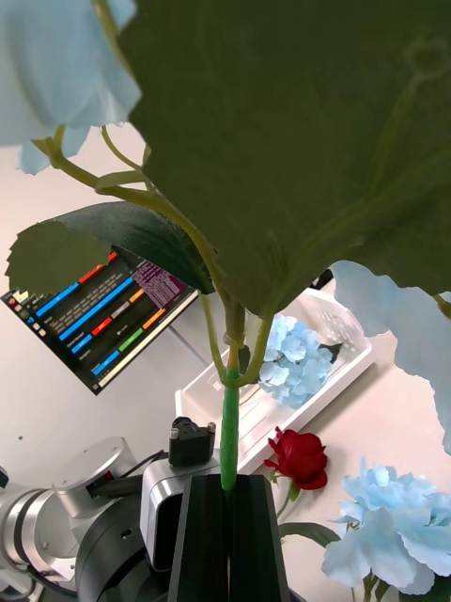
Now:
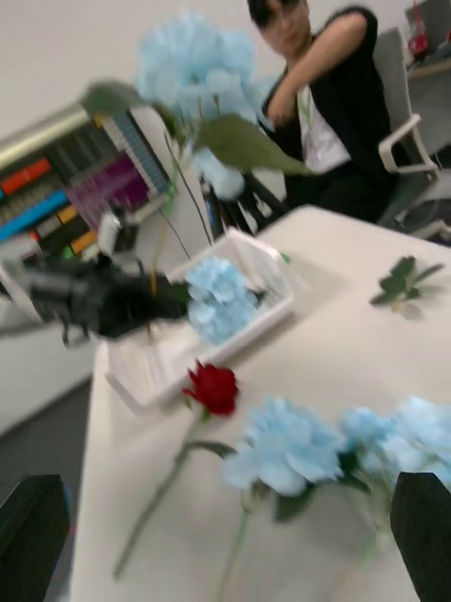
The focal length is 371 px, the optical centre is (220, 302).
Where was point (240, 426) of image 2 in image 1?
[335, 501]
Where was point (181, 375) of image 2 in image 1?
[262, 446]
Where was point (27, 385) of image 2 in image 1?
hidden
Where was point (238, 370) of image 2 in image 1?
[322, 434]
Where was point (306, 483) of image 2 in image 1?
[434, 576]
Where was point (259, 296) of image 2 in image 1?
[334, 350]
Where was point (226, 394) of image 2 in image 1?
[314, 464]
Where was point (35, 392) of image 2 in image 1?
hidden
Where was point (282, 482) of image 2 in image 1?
[402, 576]
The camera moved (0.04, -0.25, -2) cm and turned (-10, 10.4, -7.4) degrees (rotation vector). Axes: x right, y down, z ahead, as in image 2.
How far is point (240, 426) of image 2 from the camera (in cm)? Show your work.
In image 1: (335, 501)
Lens distortion: small
With the camera's turn undone = (335, 501) rotated by (10, -10.4, 7.4) degrees = (239, 427)
Shift in x = 239 - 240 = -1 px, too small to triangulate
Estimated depth ~ 53.6 cm
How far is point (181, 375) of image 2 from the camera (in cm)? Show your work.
In image 1: (262, 446)
Lens distortion: small
With the camera's turn undone = (262, 446) rotated by (10, -10.4, 7.4) degrees = (180, 375)
Shift in x = 180 - 181 = -1 px, too small to triangulate
Estimated depth ~ 64.4 cm
